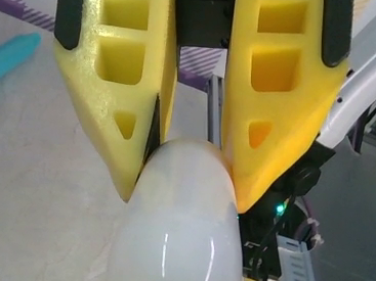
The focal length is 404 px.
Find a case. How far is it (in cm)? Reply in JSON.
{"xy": [175, 254], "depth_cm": 5.7}
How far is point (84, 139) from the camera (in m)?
0.494
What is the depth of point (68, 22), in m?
0.092
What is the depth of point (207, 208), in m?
0.066
